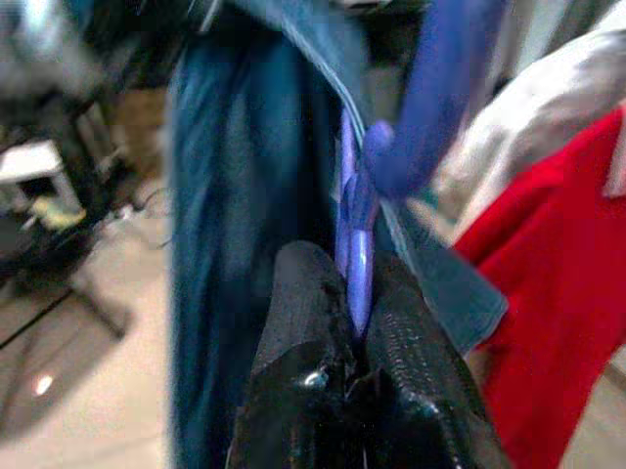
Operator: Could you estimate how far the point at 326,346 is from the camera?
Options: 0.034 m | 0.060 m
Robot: 0.060 m
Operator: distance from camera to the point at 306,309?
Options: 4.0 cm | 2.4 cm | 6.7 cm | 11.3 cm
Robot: 6.7 cm
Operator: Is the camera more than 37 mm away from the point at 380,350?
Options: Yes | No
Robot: Yes
